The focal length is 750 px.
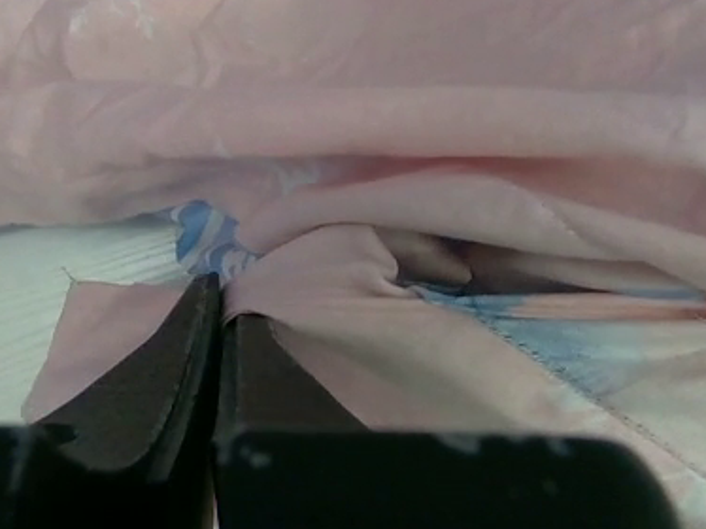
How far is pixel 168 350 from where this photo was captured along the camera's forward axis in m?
0.101

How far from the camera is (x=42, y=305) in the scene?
36.8 centimetres

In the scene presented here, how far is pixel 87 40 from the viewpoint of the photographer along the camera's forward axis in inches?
13.20

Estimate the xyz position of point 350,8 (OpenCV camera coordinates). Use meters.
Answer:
(-0.001, -0.125, 0.359)

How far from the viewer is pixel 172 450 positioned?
6.7 cm

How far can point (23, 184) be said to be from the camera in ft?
1.049

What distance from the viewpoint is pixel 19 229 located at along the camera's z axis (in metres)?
0.367

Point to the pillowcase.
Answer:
(406, 123)

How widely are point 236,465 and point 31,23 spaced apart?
0.368 m

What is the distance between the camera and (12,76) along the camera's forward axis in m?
0.338

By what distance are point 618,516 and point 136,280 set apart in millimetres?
364

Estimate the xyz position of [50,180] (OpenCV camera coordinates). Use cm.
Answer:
(-13.4, -3.7, 31.4)

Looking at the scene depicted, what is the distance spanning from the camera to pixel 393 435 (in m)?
0.035
